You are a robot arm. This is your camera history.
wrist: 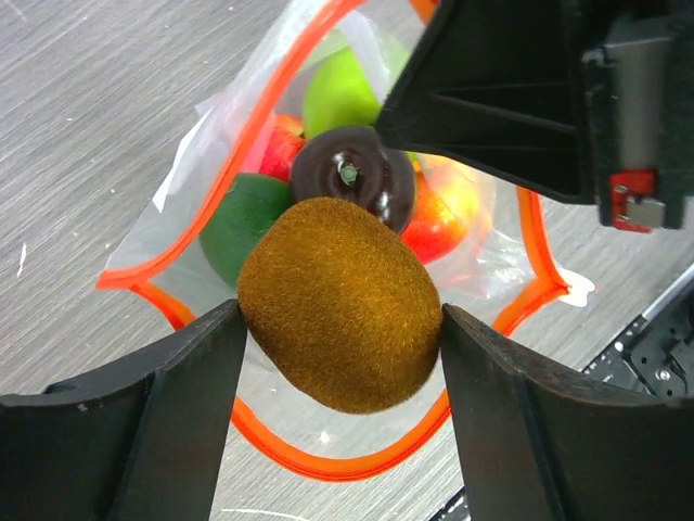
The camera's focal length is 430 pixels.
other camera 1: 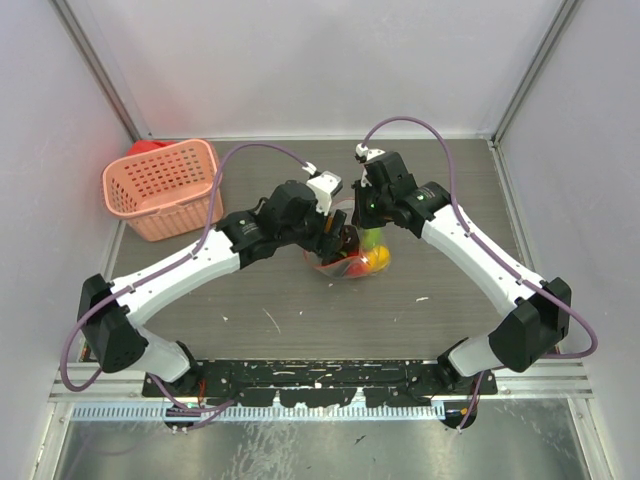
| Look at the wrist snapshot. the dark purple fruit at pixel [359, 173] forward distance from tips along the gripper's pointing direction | 0.076 m. |
